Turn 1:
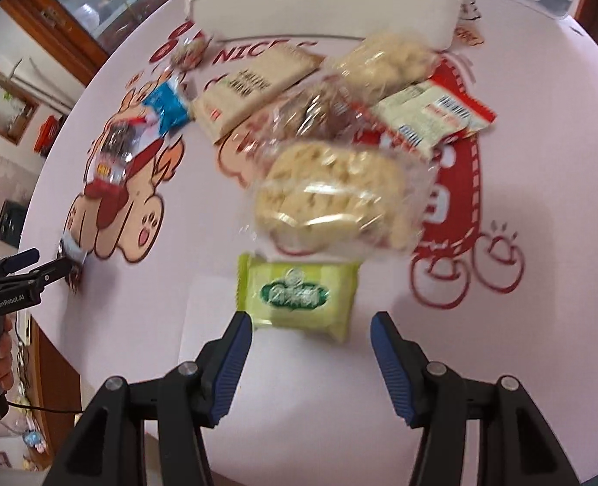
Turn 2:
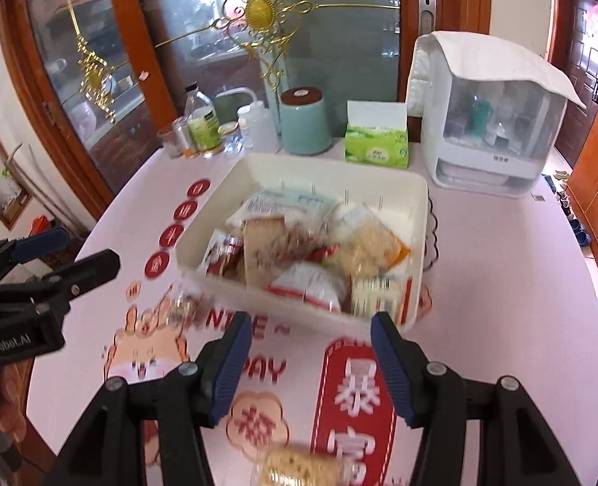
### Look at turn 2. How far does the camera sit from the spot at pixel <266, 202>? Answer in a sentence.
The camera sees the spot at pixel <266, 202> at a depth of 41.0 centimetres.

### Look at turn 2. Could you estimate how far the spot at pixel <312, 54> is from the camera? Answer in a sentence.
Along the camera's viewing axis, the spot at pixel <312, 54> is 47.6 centimetres out.

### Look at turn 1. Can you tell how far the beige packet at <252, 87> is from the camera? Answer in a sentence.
The estimated depth of the beige packet at <252, 87> from the camera is 19.8 centimetres.

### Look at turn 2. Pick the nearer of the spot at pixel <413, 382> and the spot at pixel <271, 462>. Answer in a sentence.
Comparing how far the spot at pixel <413, 382> and the spot at pixel <271, 462> are from the camera, the nearer is the spot at pixel <413, 382>.

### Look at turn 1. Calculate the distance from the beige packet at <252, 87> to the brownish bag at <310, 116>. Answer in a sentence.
The beige packet at <252, 87> and the brownish bag at <310, 116> are 8.3 centimetres apart.

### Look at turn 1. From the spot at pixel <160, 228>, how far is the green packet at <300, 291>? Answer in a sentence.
From the spot at pixel <160, 228> to the green packet at <300, 291> it is 13.3 centimetres.

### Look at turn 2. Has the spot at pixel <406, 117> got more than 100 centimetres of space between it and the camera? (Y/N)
N.

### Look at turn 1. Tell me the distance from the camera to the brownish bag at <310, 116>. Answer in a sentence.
Looking through the camera, the brownish bag at <310, 116> is about 15.7 centimetres away.

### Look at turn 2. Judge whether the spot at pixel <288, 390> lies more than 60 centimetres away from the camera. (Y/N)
N.

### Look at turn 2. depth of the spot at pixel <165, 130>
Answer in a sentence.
Relative to the camera, the spot at pixel <165, 130> sits at a depth of 62.2 centimetres.

